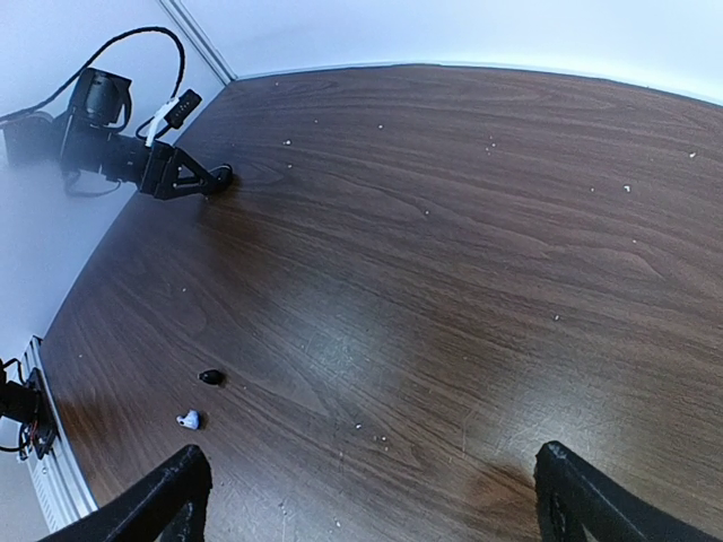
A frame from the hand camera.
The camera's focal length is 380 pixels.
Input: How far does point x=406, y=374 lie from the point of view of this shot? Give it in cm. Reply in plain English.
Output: The estimated depth of point x=406, y=374 from the camera is 27.2 centimeters.
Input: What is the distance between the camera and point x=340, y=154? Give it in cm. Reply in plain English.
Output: Along the camera's viewing axis, point x=340, y=154 is 43.5 centimeters out.
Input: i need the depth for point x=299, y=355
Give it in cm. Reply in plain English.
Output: The distance from the camera to point x=299, y=355 comes out to 31.6 centimeters.
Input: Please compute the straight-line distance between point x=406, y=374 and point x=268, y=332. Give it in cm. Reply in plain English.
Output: The direct distance between point x=406, y=374 and point x=268, y=332 works out to 13.9 centimeters.
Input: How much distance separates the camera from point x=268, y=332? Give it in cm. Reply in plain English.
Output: In this image, the depth of point x=268, y=332 is roughly 34.2 centimeters.
